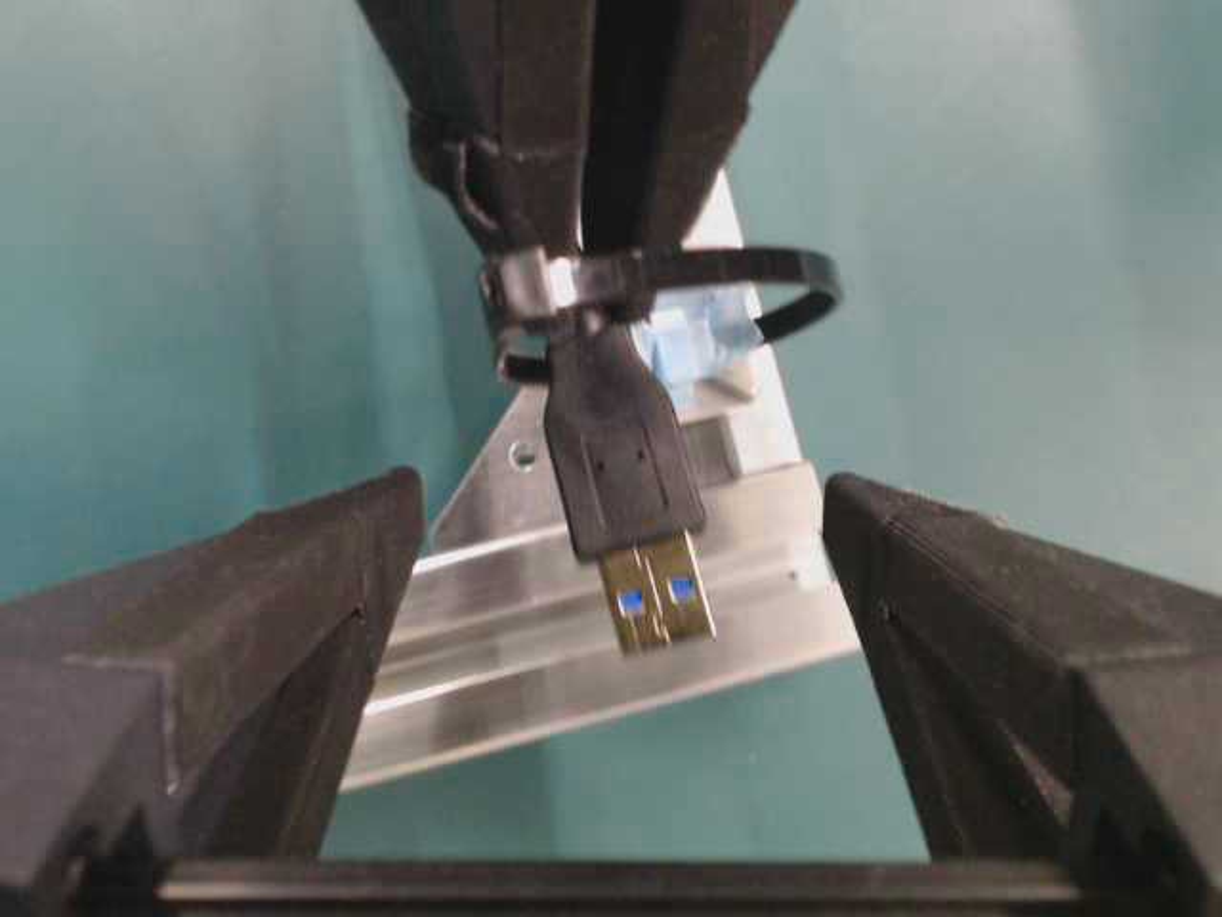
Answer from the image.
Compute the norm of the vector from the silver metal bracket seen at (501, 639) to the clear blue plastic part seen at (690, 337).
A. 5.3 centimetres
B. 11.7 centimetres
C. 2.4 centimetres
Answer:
A.
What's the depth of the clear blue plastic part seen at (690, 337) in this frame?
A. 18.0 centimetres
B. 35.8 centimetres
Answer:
A.
